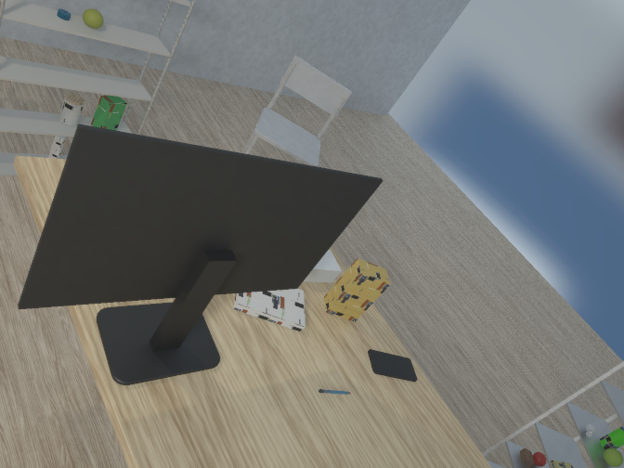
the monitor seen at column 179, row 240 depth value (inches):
29.7
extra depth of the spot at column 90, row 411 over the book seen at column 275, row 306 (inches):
18.5
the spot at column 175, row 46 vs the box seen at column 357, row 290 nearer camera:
box seen at column 357, row 290
